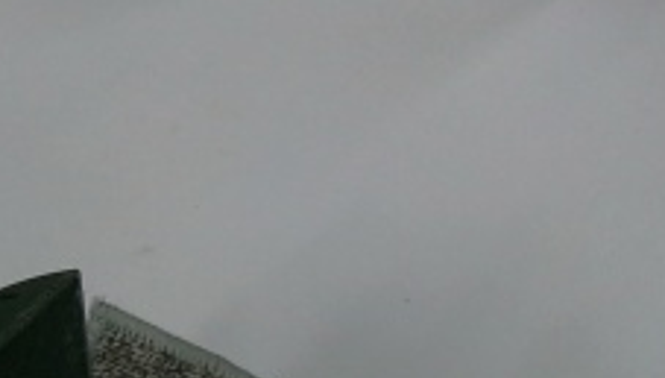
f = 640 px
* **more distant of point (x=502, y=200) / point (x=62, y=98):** point (x=62, y=98)
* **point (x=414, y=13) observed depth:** 27.6 cm
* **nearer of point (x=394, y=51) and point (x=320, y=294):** point (x=320, y=294)
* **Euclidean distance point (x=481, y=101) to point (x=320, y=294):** 10.1 cm
